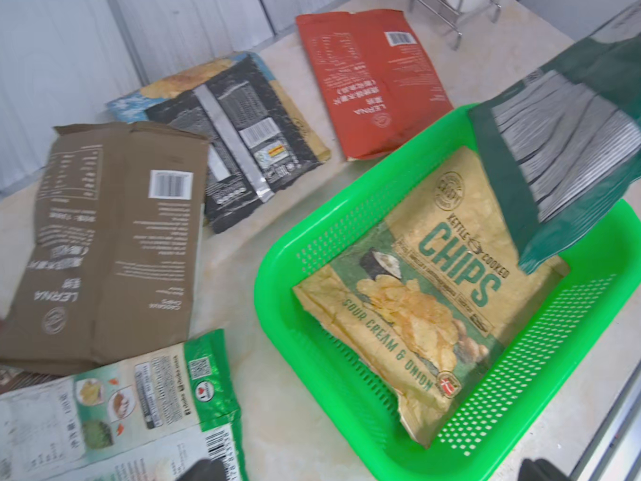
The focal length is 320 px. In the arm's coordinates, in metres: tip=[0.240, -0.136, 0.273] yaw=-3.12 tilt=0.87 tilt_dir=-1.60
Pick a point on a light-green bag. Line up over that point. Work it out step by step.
Light-green bag: pixel (69, 429)
Going straight down, the gripper lands at: (348, 441)
Offset right in the image ≈ -0.257 m
Offset up in the image ≈ 0.008 m
Image right, in the arm's axes = (cos(yaw), sin(yaw)) = (cos(-3.12), sin(-3.12)) = (-1.000, -0.022)
Image up, in the arm's axes = (-sin(yaw), cos(yaw)) = (0.022, -1.000)
Move = offset right * image right + offset up * image up = -0.257 * (-1.000, -0.022) + 0.008 * (0.022, -1.000) = (0.257, -0.002) m
New position = tip + move = (0.240, -0.136) + (0.257, -0.002) = (0.497, -0.138) m
Distance to move = sqrt(0.257^2 + (-0.002)^2) = 0.257 m
Lined up before moving (within 0.02 m)? 0.257 >= 0.02, so no
